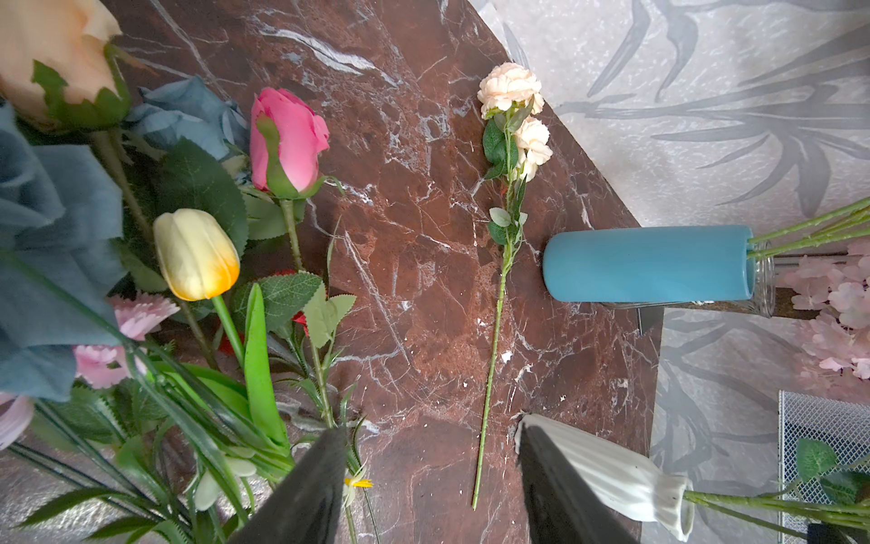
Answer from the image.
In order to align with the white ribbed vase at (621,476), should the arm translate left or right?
right
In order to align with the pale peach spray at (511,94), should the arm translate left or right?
right
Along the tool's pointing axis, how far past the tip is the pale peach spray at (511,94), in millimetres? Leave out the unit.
327
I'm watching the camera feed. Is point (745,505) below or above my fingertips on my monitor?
below
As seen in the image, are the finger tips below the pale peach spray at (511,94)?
yes
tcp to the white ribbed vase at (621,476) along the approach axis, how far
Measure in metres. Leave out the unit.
0.125
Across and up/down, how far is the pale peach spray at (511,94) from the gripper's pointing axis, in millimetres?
88 to the right, then 98 up
